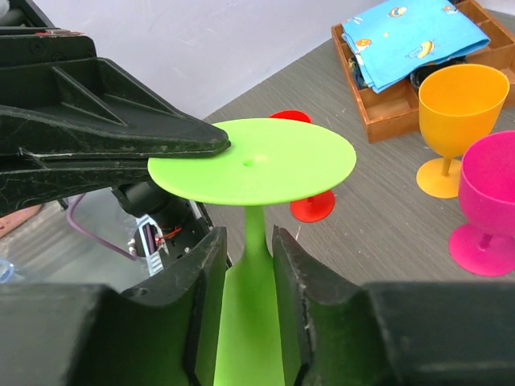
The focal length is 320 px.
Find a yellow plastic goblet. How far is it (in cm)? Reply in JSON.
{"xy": [462, 96], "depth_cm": 37.9}
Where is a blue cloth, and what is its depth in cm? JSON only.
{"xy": [397, 36], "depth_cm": 57.9}
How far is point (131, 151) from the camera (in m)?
0.115
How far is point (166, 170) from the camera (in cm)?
11.1
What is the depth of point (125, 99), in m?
0.146
